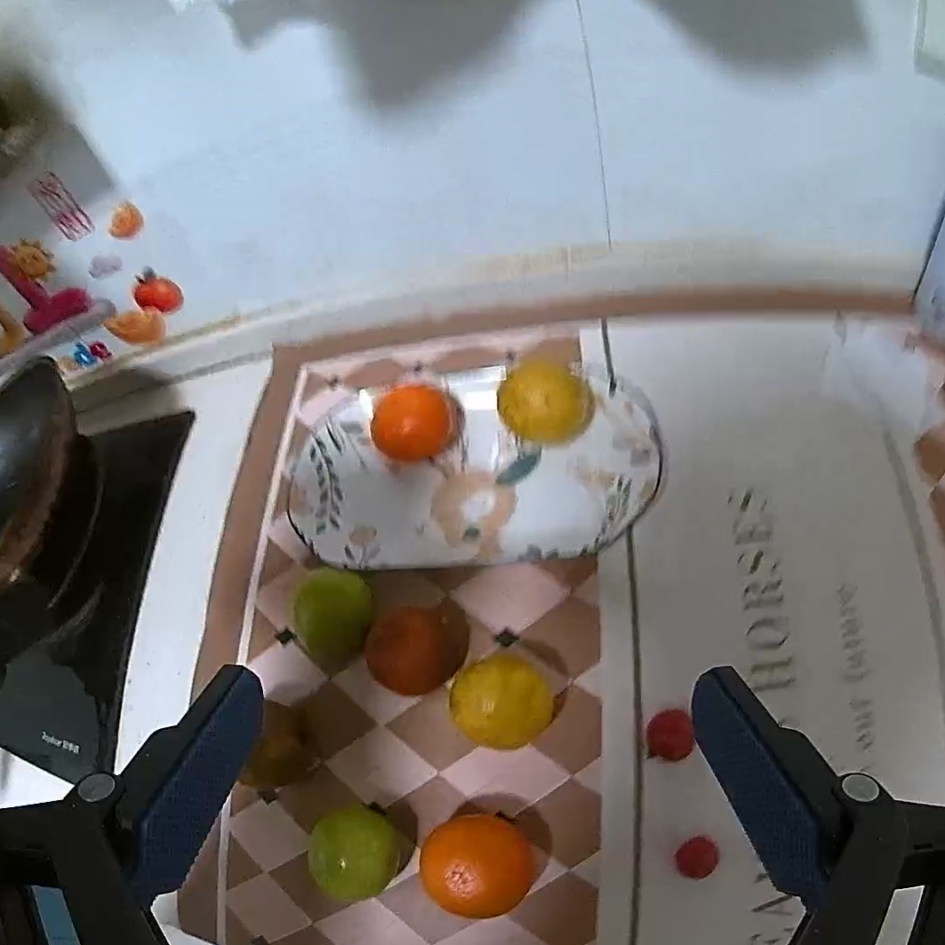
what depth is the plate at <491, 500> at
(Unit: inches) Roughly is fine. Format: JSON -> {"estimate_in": 15}
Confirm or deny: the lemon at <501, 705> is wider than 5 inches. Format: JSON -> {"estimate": false}
